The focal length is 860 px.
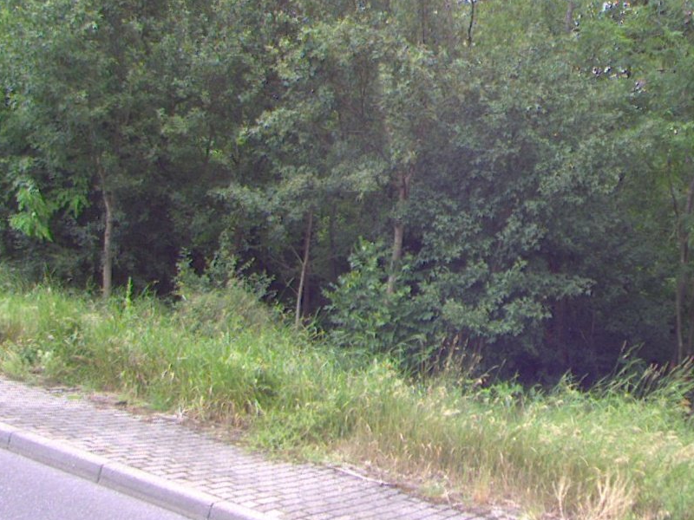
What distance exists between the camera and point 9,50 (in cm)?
1625

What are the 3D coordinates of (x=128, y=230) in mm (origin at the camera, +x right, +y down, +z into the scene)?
(-4048, -509, 16871)

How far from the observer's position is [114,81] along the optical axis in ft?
51.4

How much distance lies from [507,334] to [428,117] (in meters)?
2.83

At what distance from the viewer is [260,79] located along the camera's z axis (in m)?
14.6

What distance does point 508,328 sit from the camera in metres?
10.7

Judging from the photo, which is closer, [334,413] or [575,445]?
[575,445]

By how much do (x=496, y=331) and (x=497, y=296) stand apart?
0.54 meters

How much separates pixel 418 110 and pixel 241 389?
4.89 m

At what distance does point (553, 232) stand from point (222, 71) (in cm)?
647

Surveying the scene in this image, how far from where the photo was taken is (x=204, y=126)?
1465cm

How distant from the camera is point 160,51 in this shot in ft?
49.6

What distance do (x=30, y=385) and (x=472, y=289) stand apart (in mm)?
5739

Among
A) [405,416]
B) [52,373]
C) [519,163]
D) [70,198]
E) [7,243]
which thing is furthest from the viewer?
[7,243]

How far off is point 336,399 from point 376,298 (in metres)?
5.12

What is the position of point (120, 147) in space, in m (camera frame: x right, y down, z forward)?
(-4.03, -1.95, 16.23)

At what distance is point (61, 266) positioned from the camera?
15870 mm

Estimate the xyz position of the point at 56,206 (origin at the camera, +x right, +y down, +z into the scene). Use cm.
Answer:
(-527, -94, 1667)

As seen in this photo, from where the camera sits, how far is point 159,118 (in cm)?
1537

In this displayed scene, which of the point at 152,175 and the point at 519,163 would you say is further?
the point at 152,175

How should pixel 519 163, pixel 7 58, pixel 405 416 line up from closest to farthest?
pixel 405 416
pixel 519 163
pixel 7 58

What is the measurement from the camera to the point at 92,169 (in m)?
16.3
